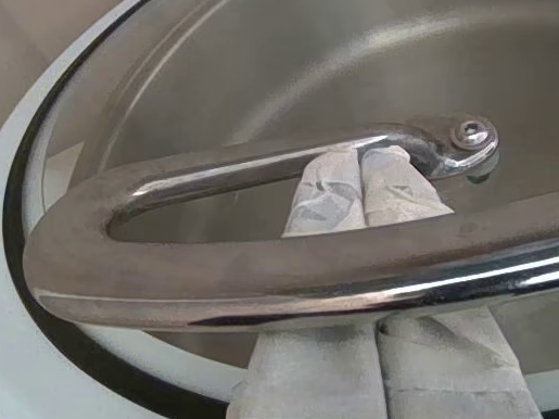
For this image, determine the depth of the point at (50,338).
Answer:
168 millimetres.
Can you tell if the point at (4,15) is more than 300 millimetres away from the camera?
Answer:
Yes.
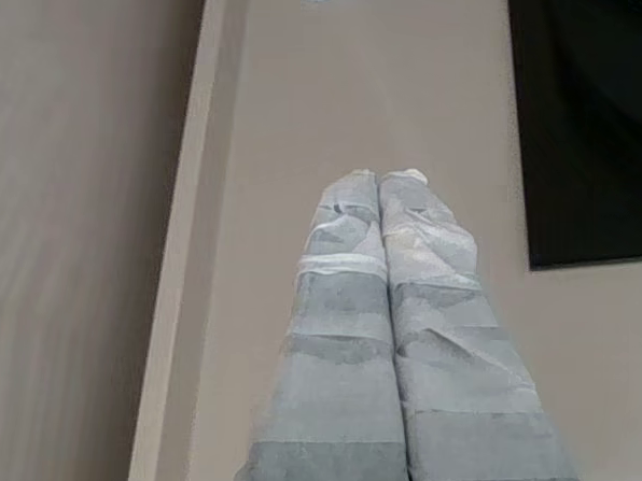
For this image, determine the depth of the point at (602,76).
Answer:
353 millimetres.
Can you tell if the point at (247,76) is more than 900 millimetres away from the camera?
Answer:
No.
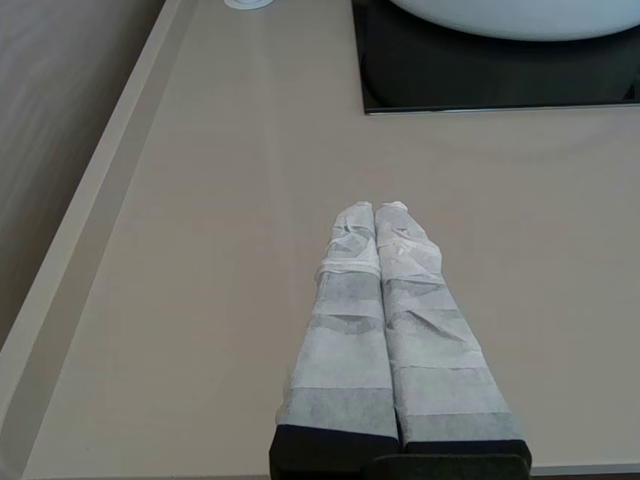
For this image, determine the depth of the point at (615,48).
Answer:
440 millimetres.
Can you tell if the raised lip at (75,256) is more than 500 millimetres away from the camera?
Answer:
No.
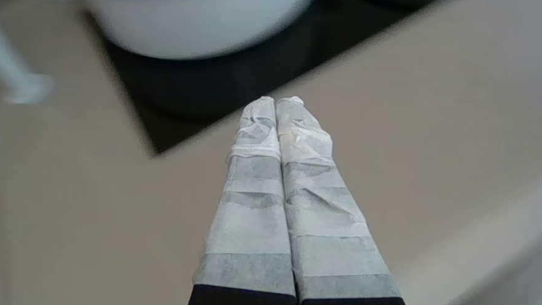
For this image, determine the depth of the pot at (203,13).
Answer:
445 millimetres.
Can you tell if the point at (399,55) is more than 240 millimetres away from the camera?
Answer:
Yes.
